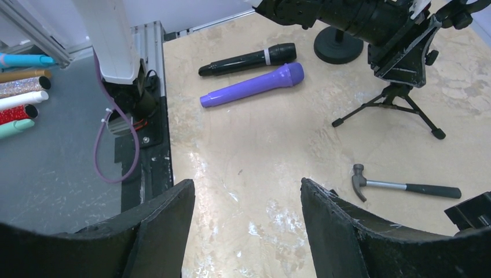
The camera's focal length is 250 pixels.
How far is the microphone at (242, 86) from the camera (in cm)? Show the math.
Actual size ≈ 23.1 cm
Opposite edges: (200, 97), (303, 71)
Size in pixels = √((303 − 200)² + (97 − 71)²) = 106 px
Distance from the camera = focal length × actual size ÷ size in pixels = 250 × 23.1 ÷ 106 = 54.5 cm
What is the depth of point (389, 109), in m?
0.497
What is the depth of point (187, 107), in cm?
59.2
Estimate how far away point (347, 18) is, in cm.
32.1
